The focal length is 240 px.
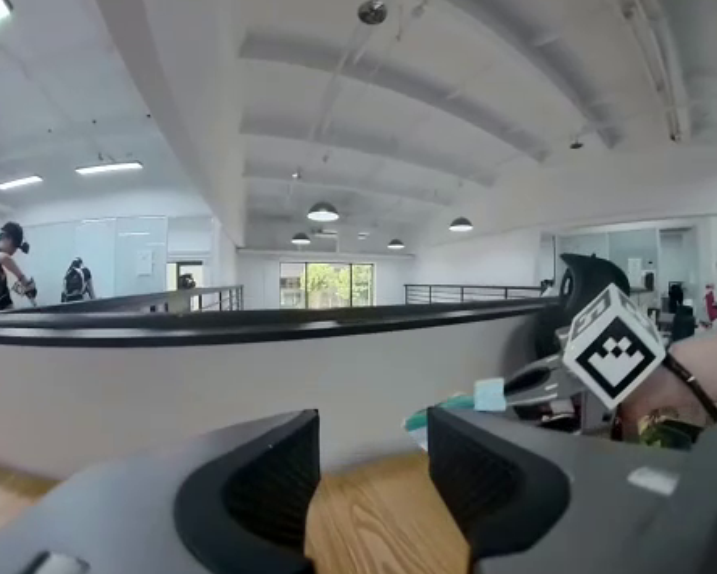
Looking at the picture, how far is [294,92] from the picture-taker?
2.974 metres

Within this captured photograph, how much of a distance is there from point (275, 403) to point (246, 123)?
4.708 metres

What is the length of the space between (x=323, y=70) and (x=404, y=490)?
3773 millimetres

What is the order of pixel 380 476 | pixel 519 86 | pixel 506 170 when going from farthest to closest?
pixel 506 170 → pixel 519 86 → pixel 380 476

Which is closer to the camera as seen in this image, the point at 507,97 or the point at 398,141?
the point at 507,97

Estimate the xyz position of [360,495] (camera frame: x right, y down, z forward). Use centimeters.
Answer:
(-0.1, 32.6, 31.0)

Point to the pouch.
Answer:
[417, 421]

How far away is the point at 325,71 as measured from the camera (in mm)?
2580

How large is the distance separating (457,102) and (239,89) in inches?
125.65

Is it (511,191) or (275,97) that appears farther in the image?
(511,191)

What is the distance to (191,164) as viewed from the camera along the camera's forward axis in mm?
1959

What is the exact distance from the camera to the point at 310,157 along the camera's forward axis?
4.703m

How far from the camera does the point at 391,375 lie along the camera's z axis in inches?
16.03

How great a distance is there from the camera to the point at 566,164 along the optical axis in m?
3.807

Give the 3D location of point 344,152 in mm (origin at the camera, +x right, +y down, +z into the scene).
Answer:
(-298, -2681, 4553)

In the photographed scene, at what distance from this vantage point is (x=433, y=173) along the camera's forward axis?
5.323 meters

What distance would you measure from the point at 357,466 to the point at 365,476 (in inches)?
1.17

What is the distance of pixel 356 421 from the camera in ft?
1.260
